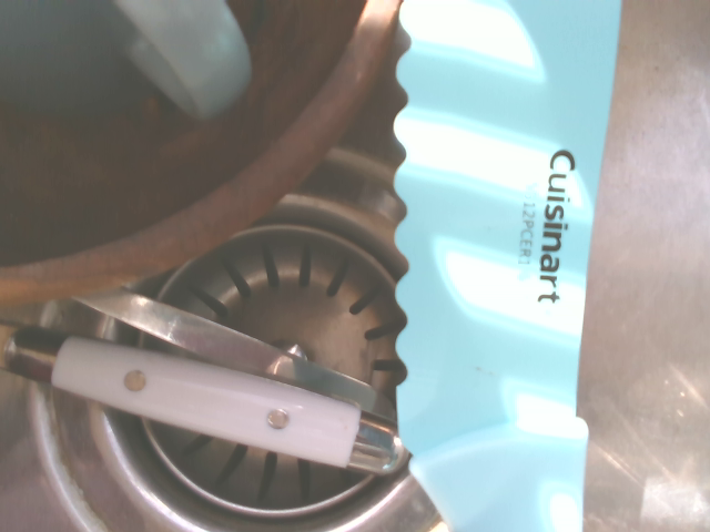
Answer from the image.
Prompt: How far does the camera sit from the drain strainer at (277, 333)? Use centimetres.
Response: 20.6 centimetres

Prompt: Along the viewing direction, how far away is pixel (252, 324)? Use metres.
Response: 0.207 metres

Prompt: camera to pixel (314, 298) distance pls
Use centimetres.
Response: 20.6 centimetres

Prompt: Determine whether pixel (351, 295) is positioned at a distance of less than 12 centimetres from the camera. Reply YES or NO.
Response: NO

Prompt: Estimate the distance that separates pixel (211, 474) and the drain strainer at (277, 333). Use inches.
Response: 1.8 inches

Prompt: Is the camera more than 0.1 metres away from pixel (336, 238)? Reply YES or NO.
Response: YES

